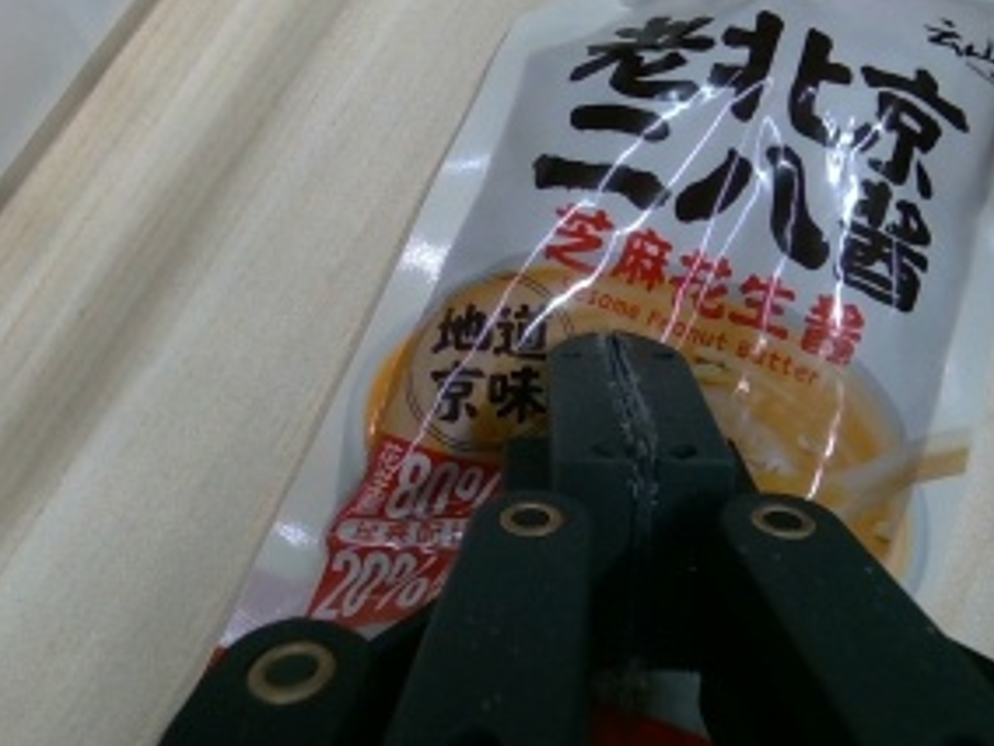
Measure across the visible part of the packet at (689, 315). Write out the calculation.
Actual span ≈ 9.3 cm
Endpoints: (416, 231), (977, 405)
Span in the image = √((977 − 416)² + (405 − 231)²) = 587 px
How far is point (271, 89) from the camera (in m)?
0.126
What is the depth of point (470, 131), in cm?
12.3
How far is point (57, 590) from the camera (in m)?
0.102
